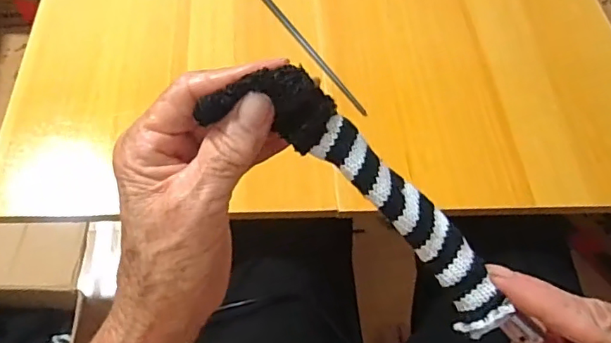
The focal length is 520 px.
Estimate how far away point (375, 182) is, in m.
0.218
